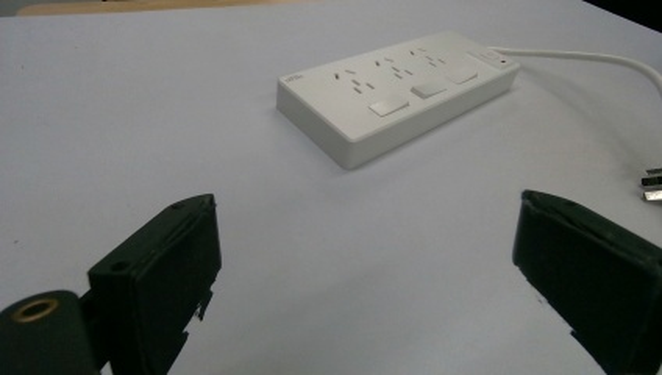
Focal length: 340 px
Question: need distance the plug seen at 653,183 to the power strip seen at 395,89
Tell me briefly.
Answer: Roughly 19.3 cm in a straight line.

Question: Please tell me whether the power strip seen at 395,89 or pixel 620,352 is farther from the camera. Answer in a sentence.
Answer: I'd go with the power strip seen at 395,89.

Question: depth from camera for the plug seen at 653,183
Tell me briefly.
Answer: 23.8 cm from the camera.

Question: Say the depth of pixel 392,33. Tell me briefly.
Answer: 38.9 cm or so.

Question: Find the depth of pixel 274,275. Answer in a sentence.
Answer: It's roughly 16.6 cm from the lens.

